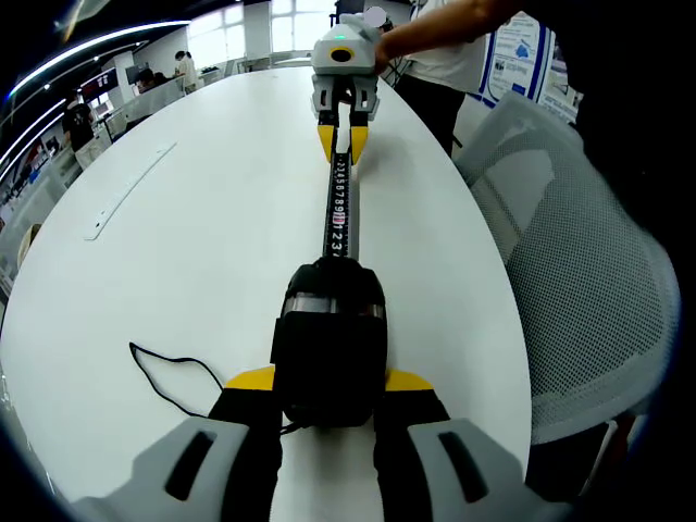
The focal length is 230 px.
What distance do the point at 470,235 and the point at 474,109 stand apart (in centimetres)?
245.0

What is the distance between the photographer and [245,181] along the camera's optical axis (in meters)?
0.270

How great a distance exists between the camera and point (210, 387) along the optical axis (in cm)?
13.0

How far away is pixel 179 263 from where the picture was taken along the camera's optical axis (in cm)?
19.0

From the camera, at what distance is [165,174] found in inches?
11.44

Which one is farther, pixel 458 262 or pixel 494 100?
pixel 494 100

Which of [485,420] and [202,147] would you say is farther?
[202,147]

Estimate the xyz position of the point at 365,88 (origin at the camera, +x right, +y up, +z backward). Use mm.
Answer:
(36, 224, -229)

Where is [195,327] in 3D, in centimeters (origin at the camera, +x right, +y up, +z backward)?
(-11.6, -5.3, -15.5)

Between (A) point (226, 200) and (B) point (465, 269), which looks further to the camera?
(A) point (226, 200)

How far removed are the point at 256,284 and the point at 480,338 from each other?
0.198 metres

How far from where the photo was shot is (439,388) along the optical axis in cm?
13.9

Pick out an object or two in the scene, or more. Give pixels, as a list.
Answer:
- grey mesh chair [564, 250]

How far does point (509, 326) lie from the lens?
168 mm

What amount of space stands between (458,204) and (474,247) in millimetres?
73

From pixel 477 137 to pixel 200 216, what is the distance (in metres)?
0.438

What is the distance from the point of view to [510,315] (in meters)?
0.175

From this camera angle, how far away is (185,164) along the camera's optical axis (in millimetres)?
304
